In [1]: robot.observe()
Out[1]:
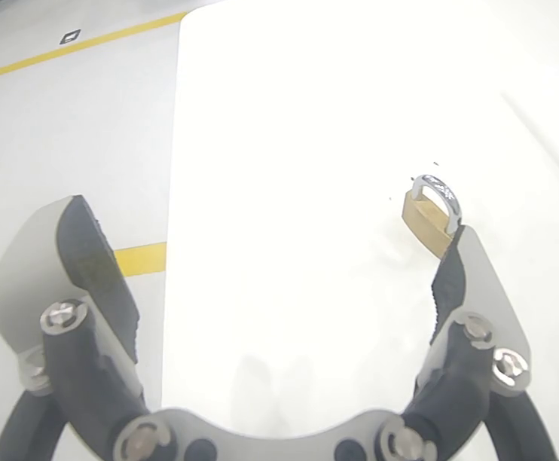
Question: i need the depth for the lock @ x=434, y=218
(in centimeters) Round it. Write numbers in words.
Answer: twenty-two centimetres

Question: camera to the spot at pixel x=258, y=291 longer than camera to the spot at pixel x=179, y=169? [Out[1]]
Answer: no

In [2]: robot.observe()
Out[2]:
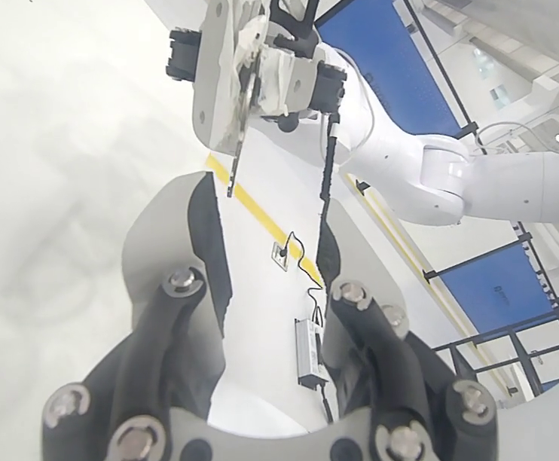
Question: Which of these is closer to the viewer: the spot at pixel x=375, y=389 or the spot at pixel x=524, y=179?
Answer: the spot at pixel x=375, y=389

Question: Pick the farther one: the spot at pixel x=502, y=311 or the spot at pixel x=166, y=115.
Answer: the spot at pixel x=502, y=311

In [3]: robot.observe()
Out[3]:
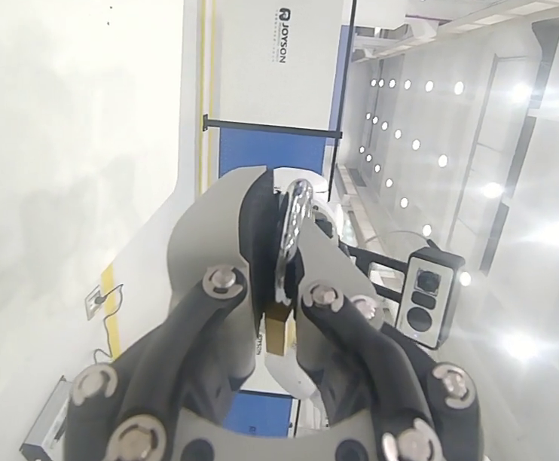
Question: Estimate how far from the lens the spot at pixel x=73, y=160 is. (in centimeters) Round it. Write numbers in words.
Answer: thirty-two centimetres

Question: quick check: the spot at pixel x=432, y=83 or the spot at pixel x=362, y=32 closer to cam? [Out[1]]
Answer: the spot at pixel x=432, y=83

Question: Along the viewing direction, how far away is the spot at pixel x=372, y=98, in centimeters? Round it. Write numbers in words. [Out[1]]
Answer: thirty-two centimetres

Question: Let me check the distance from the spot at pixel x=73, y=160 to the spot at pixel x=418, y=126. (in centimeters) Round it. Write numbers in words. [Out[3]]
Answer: eight hundred forty centimetres

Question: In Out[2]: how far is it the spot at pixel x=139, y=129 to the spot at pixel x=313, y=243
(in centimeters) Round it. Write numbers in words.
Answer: one hundred eighty-five centimetres

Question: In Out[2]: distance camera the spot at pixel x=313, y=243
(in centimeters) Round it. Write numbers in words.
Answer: two hundred twenty-three centimetres

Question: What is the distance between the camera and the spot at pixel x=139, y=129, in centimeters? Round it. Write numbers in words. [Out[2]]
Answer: forty-two centimetres

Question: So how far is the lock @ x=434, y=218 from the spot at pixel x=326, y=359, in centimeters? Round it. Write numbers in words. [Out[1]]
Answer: eleven centimetres

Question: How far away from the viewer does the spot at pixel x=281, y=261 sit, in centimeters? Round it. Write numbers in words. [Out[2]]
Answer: one hundred eighty-one centimetres

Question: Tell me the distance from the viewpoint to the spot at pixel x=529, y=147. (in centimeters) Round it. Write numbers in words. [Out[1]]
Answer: twenty-six centimetres

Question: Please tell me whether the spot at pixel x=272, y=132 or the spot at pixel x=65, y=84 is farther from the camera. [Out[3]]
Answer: the spot at pixel x=272, y=132

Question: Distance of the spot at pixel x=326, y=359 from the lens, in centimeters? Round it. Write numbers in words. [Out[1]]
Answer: twenty-two centimetres

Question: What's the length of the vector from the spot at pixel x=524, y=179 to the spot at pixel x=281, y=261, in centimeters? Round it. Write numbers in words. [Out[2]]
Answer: one hundred forty-three centimetres

